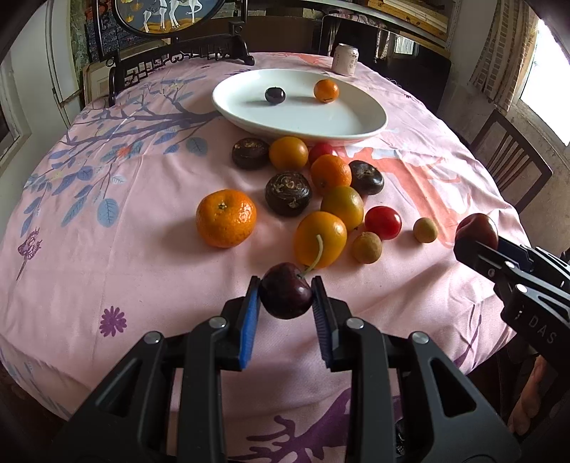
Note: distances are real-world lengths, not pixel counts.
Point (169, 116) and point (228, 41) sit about 14.7 in from each other.
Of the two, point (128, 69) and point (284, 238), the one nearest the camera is point (284, 238).
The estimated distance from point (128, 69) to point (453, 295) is 28.8 in.
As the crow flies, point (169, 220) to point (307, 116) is 9.0 in.
